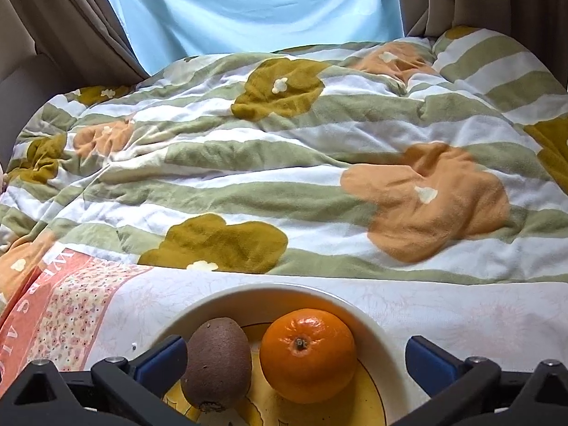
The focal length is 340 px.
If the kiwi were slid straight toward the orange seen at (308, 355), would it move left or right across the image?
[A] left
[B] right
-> [B]
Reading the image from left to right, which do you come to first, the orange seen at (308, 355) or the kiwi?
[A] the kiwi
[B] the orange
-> [A]
